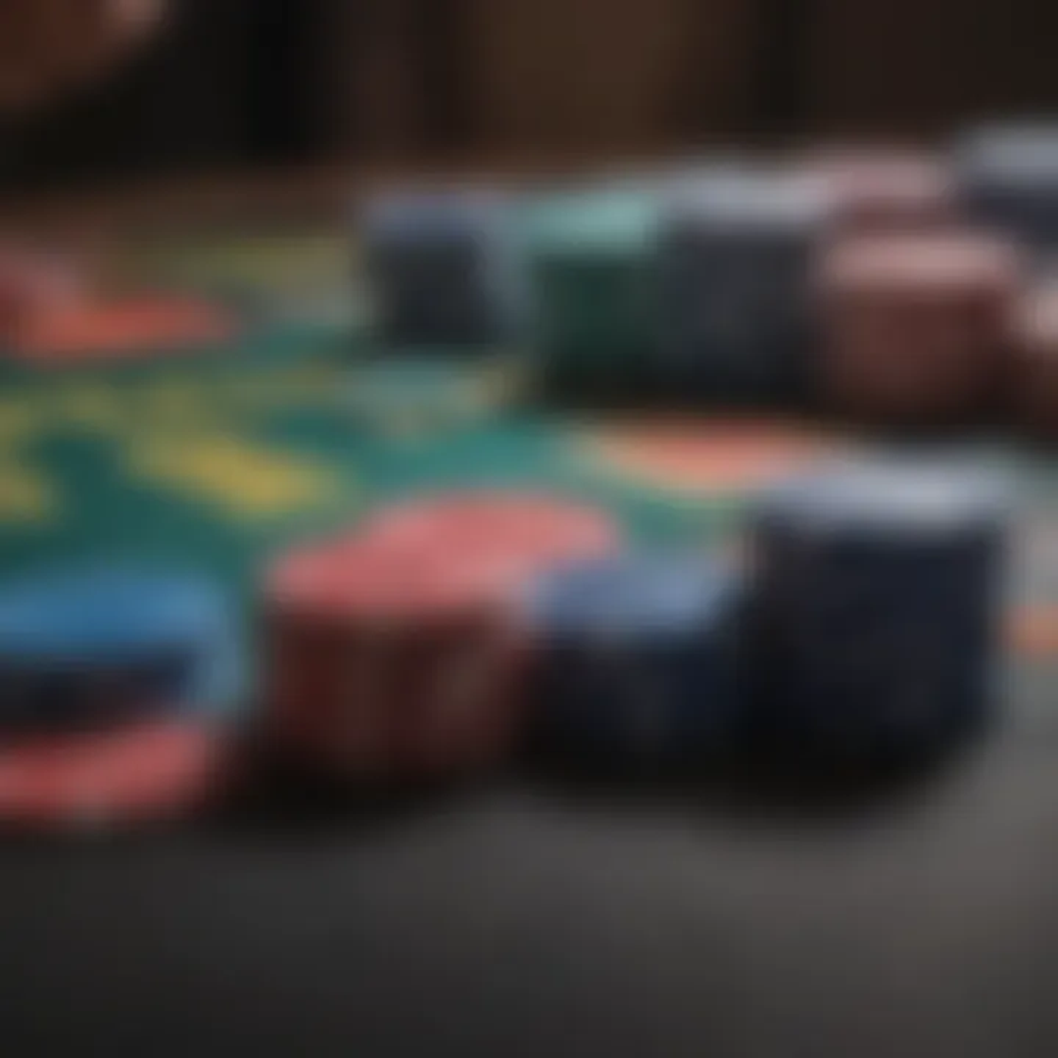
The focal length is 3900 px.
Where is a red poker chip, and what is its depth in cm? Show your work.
Location: (494, 534)
Opposite edges: (365, 531), (617, 537)
Span in pixels = sqrt((617 - 365)**2 + (537 - 531)**2) = 252 px
Real span ~ 4.0 cm
Distance from the camera = focal length * real span / span in pixels = 3900 * 4.0 / 252 = 61.9 cm
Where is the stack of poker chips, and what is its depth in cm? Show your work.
Location: (415, 635)
Opposite edges: (282, 753), (565, 503)
Span in pixels = sqrt((565 - 282)**2 + (753 - 503)**2) = 378 px
Real span ~ 5.2 cm
Distance from the camera = focal length * real span / span in pixels = 3900 * 5.2 / 378 = 53.7 cm
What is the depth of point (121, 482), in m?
0.66
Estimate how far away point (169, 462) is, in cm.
67.0
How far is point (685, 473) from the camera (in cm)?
65.9
